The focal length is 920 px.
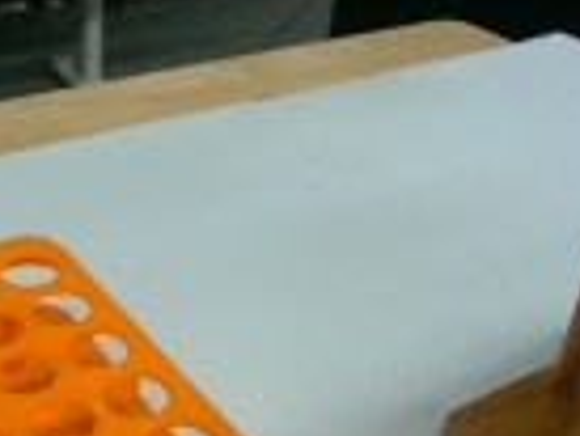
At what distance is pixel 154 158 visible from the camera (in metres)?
0.465

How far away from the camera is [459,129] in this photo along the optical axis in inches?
21.49

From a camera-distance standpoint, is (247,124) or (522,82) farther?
(522,82)

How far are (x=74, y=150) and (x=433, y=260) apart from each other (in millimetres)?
187

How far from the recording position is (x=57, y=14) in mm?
2376

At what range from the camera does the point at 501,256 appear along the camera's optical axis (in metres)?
0.429

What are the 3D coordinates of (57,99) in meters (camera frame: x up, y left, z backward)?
(0.072, 0.143, -0.560)

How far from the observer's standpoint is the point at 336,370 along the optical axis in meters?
0.342

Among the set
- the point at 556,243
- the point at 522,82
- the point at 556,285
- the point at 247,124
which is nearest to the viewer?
the point at 556,285

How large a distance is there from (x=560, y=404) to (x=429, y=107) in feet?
0.912

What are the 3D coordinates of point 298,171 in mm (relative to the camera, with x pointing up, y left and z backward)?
(23, -3, -473)

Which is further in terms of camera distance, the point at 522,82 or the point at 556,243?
the point at 522,82

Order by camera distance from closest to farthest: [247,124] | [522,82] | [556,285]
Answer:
[556,285] < [247,124] < [522,82]

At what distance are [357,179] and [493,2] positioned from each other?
40.40 inches

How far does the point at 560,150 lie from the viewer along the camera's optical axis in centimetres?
53.7

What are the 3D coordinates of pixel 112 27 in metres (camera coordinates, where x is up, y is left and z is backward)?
(0.481, 0.456, -2.354)

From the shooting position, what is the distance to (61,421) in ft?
0.778

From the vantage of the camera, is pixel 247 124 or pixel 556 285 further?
pixel 247 124

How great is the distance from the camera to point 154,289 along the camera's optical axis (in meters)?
0.370

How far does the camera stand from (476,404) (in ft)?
1.030

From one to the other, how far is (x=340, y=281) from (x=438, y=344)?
0.051 metres

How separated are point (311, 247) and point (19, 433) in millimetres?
207

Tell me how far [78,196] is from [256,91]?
8.22 inches
